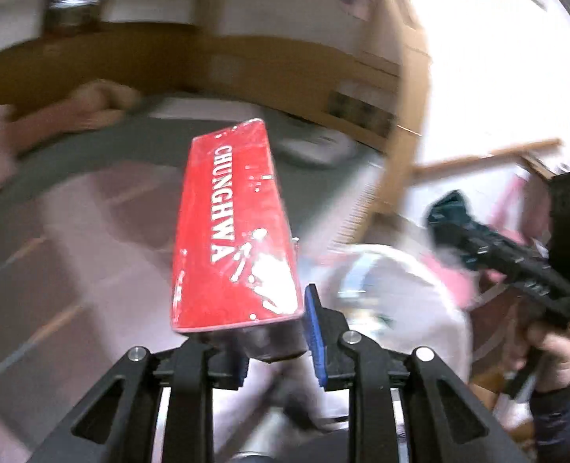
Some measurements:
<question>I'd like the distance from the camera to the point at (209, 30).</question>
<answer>116.8cm</answer>
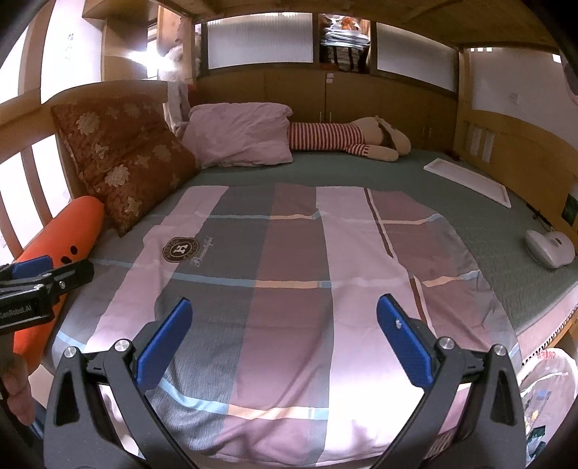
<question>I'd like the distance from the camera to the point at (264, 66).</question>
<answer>112.3cm</answer>
